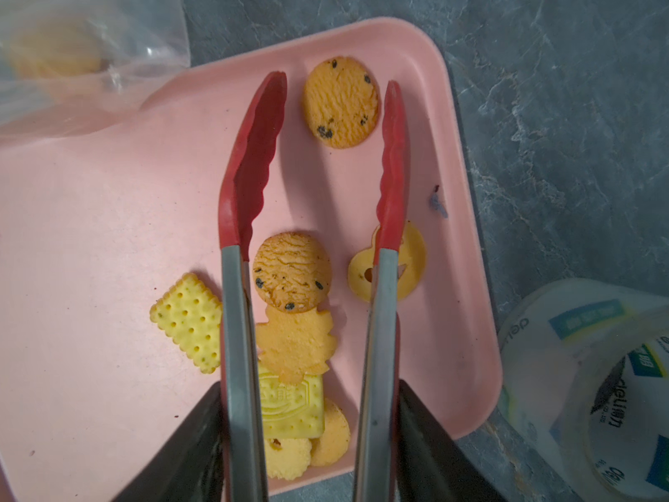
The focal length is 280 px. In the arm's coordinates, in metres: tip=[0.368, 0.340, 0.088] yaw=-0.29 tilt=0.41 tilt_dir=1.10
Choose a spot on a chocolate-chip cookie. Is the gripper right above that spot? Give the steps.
Chocolate-chip cookie: pixel (340, 101)
Spot straight below the gripper: (304, 337)
Gap right in the image ≈ 0.019 m
Gap up in the image ≈ 0.116 m
Image right, in the arm's axes = (cos(yaw), sin(yaw)) = (cos(-0.29), sin(-0.29)) = (0.958, -0.286)
Image up, in the arm's axes = (-sin(yaw), cos(yaw)) = (0.286, 0.958)
Move = gap right · image right + gap up · image up = 0.019 · (0.958, -0.286) + 0.116 · (0.286, 0.958) = (0.051, 0.106) m
Goal = tip + move = (0.368, 0.340) + (0.051, 0.106) = (0.419, 0.446) m
Distance to move = √(0.051² + 0.106²) = 0.118 m
Lined up (within 0.02 m)? 0.118 ≥ 0.02, so no
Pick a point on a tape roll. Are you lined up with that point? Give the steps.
Tape roll: pixel (620, 392)
Spot straight below the gripper: (304, 337)
Gap right in the image ≈ 0.201 m
Gap up in the image ≈ -0.041 m
Image right, in the arm's axes = (cos(yaw), sin(yaw)) = (cos(-0.29), sin(-0.29)) = (0.958, -0.286)
Image up, in the arm's axes = (-sin(yaw), cos(yaw)) = (0.286, 0.958)
Move = gap right · image right + gap up · image up = 0.201 · (0.958, -0.286) + (-0.041) · (0.286, 0.958) = (0.181, -0.097) m
Goal = tip + move = (0.368, 0.340) + (0.181, -0.097) = (0.549, 0.243) m
Distance to move = √(0.181² + (-0.097)²) = 0.205 m
Lined up (within 0.02 m)? 0.205 ≥ 0.02, so no
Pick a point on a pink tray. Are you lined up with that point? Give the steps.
Pink tray: pixel (89, 261)
Spot straight below the gripper: (304, 337)
Gap right in the image ≈ -0.119 m
Gap up in the image ≈ 0.035 m
Image right, in the arm's axes = (cos(yaw), sin(yaw)) = (cos(-0.29), sin(-0.29)) = (0.958, -0.286)
Image up, in the arm's axes = (-sin(yaw), cos(yaw)) = (0.286, 0.958)
Move = gap right · image right + gap up · image up = -0.119 · (0.958, -0.286) + 0.035 · (0.286, 0.958) = (-0.104, 0.068) m
Goal = tip + move = (0.368, 0.340) + (-0.104, 0.068) = (0.264, 0.408) m
Distance to move = √((-0.104)² + 0.068²) = 0.124 m
Lined up (within 0.02 m)? 0.124 ≥ 0.02, so no
